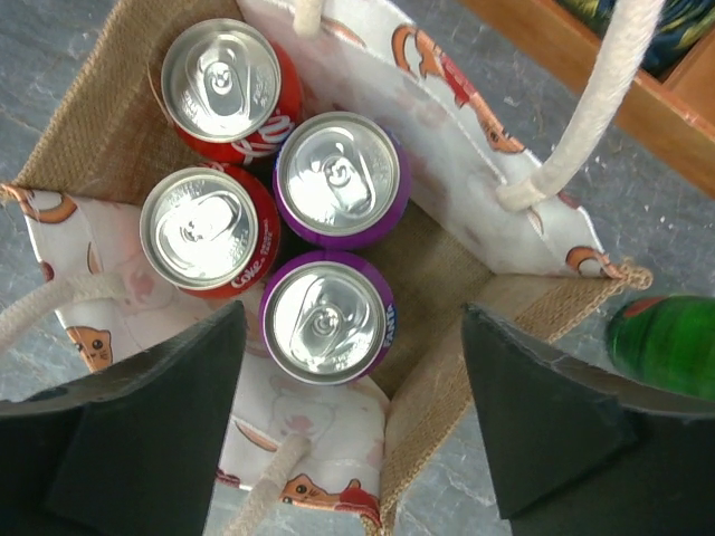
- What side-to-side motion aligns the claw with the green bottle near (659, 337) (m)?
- right by 0.171 m
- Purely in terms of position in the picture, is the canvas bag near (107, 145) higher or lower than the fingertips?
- higher
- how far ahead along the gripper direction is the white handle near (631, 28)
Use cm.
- 2.1 cm
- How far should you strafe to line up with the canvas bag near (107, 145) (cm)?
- left by 10.6 cm
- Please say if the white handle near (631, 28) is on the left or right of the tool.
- right
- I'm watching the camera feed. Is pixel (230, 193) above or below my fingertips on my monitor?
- above
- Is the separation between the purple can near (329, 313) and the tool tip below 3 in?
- yes
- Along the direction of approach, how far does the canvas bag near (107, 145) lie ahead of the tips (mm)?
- 79 mm
